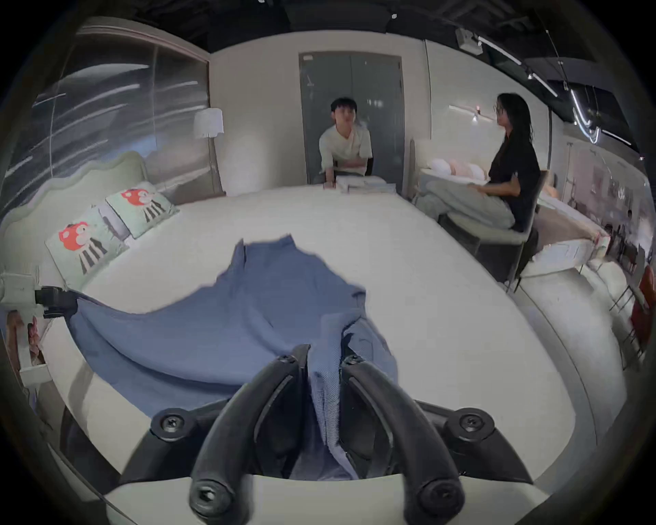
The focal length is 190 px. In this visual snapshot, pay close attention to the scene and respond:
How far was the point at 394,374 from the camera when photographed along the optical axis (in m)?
0.205

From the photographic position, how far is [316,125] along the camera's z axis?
7.305 feet

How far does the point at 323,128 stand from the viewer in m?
2.256

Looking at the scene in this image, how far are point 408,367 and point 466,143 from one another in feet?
11.687

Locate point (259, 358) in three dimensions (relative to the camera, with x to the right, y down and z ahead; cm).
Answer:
(-8.3, 11.6, 21.0)

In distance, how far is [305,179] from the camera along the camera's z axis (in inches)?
104.55

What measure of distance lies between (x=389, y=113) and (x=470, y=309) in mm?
2913

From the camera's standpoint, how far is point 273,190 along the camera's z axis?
1.189 m

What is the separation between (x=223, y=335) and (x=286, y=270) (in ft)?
0.603

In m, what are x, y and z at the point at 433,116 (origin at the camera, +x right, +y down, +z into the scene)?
(1.561, -2.182, 2.050)

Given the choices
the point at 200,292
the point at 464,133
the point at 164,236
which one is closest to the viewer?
the point at 200,292

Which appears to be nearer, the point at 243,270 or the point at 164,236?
the point at 243,270

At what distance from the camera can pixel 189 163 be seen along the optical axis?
1.789 metres

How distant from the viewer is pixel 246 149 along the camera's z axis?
234.2 cm

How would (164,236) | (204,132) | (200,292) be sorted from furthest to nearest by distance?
(204,132)
(164,236)
(200,292)

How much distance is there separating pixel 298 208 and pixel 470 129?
3334 millimetres

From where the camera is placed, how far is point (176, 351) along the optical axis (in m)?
0.202

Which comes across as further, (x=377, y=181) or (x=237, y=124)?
(x=237, y=124)

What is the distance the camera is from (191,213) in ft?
3.168

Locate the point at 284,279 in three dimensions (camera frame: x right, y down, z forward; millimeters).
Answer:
(-83, 30, 358)

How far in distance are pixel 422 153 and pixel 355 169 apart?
4.713 feet

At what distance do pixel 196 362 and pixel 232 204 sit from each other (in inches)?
39.26
